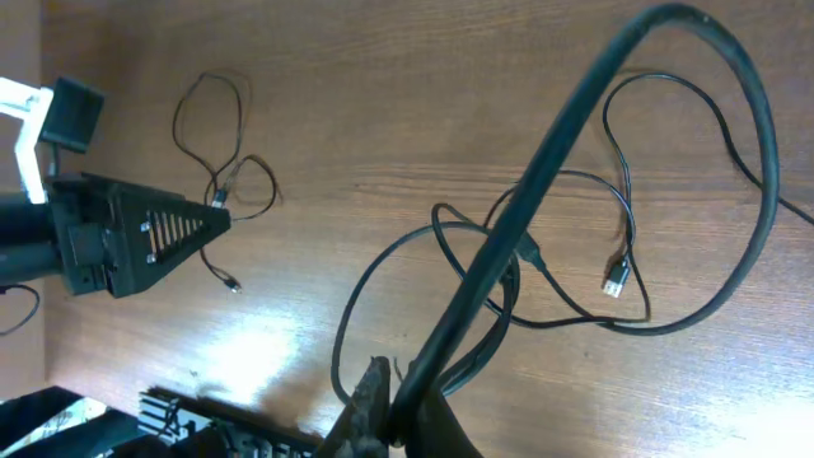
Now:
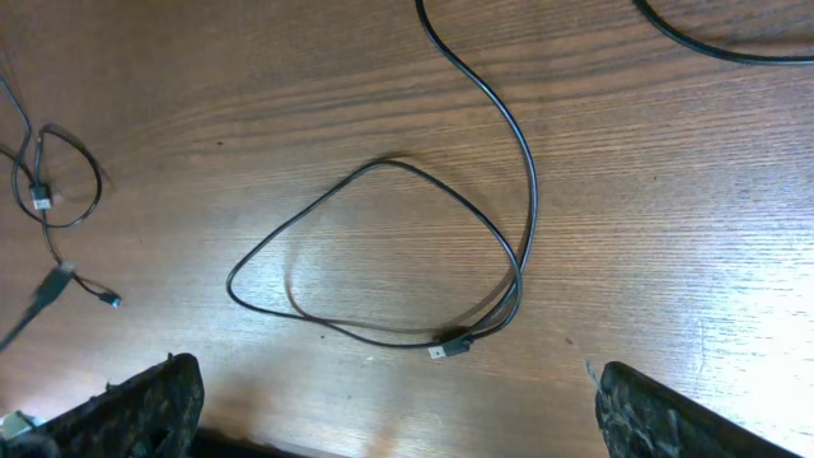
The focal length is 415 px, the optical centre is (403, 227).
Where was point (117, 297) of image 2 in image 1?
[237, 284]
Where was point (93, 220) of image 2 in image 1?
[252, 223]
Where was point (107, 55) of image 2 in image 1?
[322, 124]
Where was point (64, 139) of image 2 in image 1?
[261, 165]
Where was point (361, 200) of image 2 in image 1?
[466, 239]
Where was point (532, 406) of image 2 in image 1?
[552, 407]
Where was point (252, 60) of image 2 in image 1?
[421, 146]
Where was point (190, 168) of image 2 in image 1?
[349, 200]
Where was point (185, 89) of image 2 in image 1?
[368, 153]
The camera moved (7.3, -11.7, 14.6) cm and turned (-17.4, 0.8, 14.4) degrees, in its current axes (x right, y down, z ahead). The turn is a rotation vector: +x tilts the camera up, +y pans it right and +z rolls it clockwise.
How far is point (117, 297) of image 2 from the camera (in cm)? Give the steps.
Same point in image 1: (237, 284)
Lens distortion: small
Without the rotation = (237, 284) rotated by (17.4, -0.8, -14.4) degrees = (236, 199)
Parallax in x = 236 - 117 = 119 px
Pixels from centre = 236 - 403 = -167 px
Depth = (focal length × move right - pixels from centre × move ahead) / parallax = (415 × 7.3 - (-167) × 14.6) / 119 = (3029.5 - (-2438.2)) / 119 = 5467.7 / 119 = 45.9 cm
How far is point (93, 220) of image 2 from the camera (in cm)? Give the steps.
Same point in image 1: (252, 223)
Lens distortion: small
Without the rotation = (252, 223) rotated by (17.4, -0.8, -14.4) degrees = (228, 135)
Parallax in x = 228 - 93 = 135 px
Pixels from centre = 228 - 403 = -175 px
Depth = (focal length × move right - pixels from centre × move ahead) / parallax = (415 × 7.3 - (-175) × 14.6) / 135 = (3029.5 - (-2555)) / 135 = 5584.5 / 135 = 41.4 cm
